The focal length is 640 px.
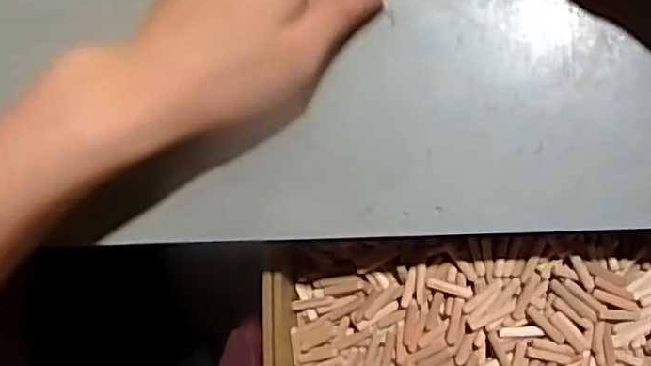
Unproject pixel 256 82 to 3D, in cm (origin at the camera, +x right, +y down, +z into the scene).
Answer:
(-3.0, -4.5, 30.5)

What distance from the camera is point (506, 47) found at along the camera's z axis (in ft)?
1.084

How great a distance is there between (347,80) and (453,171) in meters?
0.072

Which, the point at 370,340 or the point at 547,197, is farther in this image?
the point at 370,340

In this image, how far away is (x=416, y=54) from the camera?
0.335 meters

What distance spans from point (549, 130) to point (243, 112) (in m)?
0.154

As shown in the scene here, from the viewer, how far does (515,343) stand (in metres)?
0.373

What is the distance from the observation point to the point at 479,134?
0.331 metres

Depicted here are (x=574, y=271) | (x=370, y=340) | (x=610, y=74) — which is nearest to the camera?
(x=610, y=74)

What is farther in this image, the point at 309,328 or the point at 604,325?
the point at 309,328

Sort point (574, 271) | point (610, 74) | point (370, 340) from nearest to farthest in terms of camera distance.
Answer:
point (610, 74) → point (574, 271) → point (370, 340)

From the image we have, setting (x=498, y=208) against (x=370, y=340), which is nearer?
(x=498, y=208)

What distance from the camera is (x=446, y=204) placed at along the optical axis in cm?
33.4

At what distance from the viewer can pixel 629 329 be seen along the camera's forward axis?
0.375m

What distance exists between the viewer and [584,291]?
36.6 centimetres

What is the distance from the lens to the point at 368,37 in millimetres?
338

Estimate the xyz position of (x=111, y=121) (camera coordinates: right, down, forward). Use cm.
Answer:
(-8.8, -2.5, 29.5)

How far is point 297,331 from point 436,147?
0.566 ft

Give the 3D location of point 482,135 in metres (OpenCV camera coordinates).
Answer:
(0.082, -0.025, 0.331)

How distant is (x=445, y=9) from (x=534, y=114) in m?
0.071

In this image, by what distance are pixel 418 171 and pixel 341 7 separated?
0.089 m

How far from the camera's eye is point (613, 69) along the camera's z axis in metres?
0.322

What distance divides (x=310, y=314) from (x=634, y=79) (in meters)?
0.249
